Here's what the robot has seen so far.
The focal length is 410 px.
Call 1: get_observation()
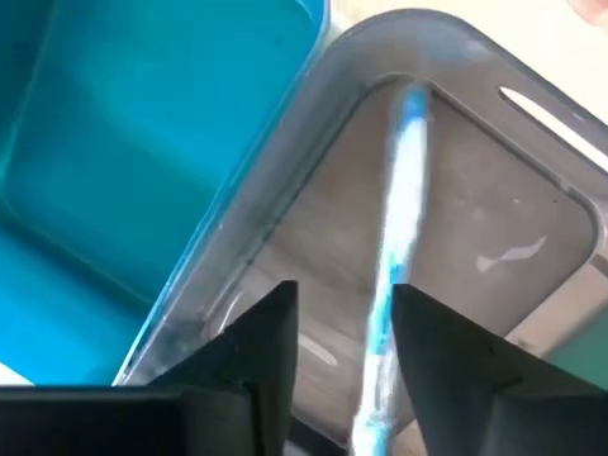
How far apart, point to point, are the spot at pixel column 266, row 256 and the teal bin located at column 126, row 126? approx 0.089 m
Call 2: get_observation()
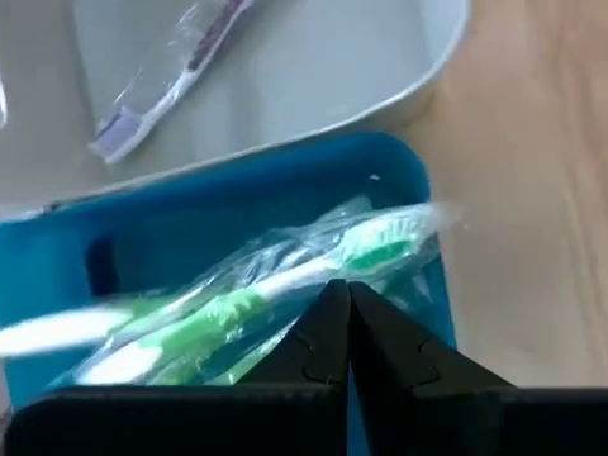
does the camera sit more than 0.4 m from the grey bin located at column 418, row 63 no
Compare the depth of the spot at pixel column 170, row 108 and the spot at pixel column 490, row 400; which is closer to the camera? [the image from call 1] That would be the spot at pixel column 490, row 400.
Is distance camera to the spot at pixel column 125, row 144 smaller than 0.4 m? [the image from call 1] yes
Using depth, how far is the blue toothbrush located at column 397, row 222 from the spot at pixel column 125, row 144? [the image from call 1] About 0.133 m, straight-line.
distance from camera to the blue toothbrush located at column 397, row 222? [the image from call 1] It's roughly 0.180 m from the lens.
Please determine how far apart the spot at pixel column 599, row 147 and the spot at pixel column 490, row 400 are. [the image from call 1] Roughly 0.142 m.
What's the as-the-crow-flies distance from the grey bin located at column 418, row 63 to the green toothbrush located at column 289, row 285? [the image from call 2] Roughly 0.109 m.
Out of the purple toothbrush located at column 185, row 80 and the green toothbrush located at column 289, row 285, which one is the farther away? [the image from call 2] I think the purple toothbrush.
